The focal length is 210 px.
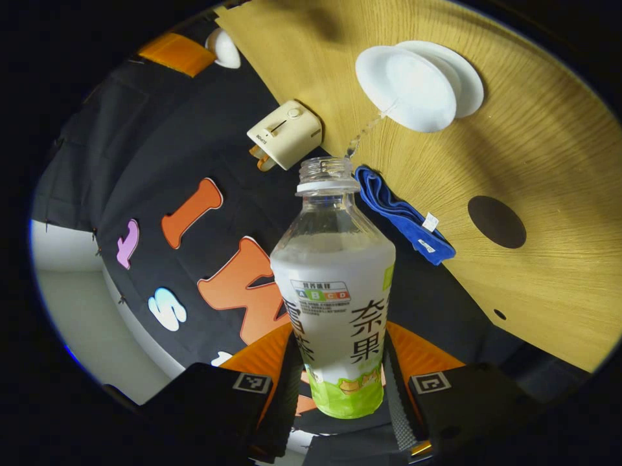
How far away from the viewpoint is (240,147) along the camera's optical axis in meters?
0.58

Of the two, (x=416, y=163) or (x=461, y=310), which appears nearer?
(x=416, y=163)

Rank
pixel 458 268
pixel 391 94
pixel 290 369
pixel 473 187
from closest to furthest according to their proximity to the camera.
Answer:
pixel 290 369
pixel 391 94
pixel 473 187
pixel 458 268

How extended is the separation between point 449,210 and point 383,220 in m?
0.27

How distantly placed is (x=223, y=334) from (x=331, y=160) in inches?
28.98

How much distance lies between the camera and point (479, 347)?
0.42 m

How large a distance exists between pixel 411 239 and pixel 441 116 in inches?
18.61

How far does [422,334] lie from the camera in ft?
1.56

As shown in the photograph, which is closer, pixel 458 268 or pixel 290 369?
pixel 290 369

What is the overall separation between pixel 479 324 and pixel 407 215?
1.652ft

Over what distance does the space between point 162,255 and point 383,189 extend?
32.28 inches

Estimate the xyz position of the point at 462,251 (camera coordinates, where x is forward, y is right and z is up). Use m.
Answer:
(0.354, 0.322, -0.044)

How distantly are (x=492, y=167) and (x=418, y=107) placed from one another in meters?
0.12

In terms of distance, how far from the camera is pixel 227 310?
0.59 m

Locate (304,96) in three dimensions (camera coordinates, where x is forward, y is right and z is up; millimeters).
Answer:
(361, -27, 340)

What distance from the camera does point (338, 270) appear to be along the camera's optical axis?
0.07 meters

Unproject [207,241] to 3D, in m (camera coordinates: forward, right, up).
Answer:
(0.631, -0.350, -0.031)

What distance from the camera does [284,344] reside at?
0.10 metres

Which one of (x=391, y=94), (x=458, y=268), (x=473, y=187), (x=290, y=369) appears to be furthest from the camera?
(x=458, y=268)

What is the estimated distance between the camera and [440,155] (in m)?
0.20

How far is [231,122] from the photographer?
537 mm

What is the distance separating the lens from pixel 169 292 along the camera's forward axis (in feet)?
2.13

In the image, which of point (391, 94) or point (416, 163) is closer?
point (391, 94)
